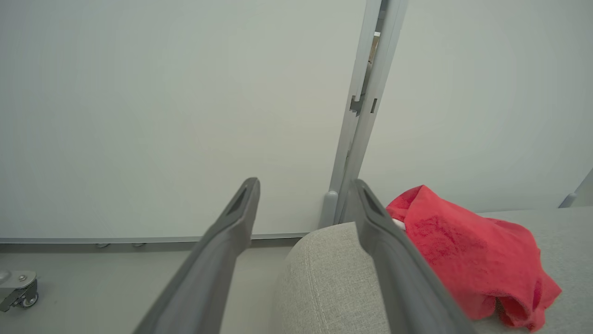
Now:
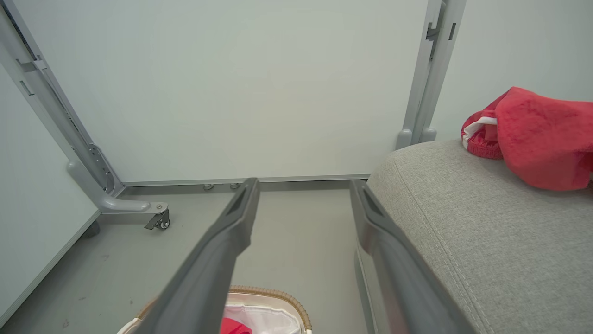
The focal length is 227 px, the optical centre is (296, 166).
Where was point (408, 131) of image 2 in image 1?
[334, 194]
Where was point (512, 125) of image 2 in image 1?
[421, 241]
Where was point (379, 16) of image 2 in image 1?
[305, 83]
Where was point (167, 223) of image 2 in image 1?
[32, 299]
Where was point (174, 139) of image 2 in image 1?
[54, 190]
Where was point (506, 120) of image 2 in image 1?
[414, 234]
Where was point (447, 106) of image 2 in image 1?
[369, 172]
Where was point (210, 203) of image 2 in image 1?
[101, 268]
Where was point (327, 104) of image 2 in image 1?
[250, 162]
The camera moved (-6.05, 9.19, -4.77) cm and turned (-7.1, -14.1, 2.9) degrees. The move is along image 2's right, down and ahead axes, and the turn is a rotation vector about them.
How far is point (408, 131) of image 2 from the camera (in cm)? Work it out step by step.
Match in image 1: (334, 194)
Lens distortion: small
Corrected for the turn = (334, 194) rotated by (7.1, 14.1, -2.9) degrees = (395, 163)
Parallax in y = 163 − 131 = 32 px
Pixels from centre = 163 − 166 = -3 px
Depth = (focal length × move down − pixels from centre × move ahead) ÷ parallax = (227 × 9.19 − (-3) × (-4.77)) ÷ 32 = (2086.13 − 14.31) ÷ 32 = 2071.82 ÷ 32 = 64.7 cm
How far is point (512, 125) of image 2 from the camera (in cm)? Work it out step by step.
Match in image 1: (421, 241)
Lens distortion: too large to triangulate
Depth ≈ 25.6 cm
